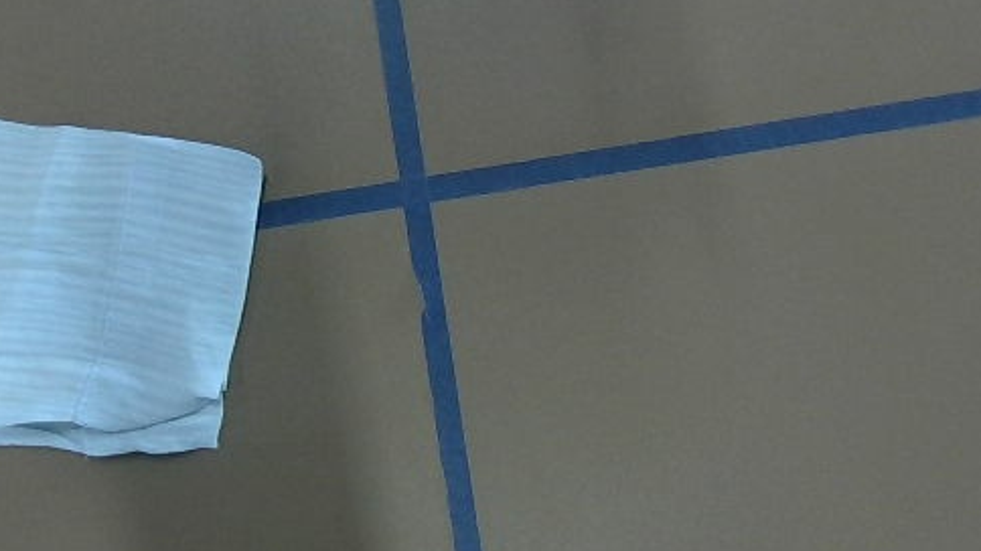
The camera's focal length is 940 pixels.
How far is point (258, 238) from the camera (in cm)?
35.3
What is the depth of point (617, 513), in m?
0.353
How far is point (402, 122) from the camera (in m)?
0.351
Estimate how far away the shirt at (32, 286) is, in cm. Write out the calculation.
Physical span ≈ 11.9 cm
Edges: (18, 444), (47, 129)
Span in pixels = sqrt((47 - 18)^2 + (444 - 129)^2) = 316 px
Depth = focal length * physical span / span in pixels = 940 * 11.9 / 316 = 35.4 cm
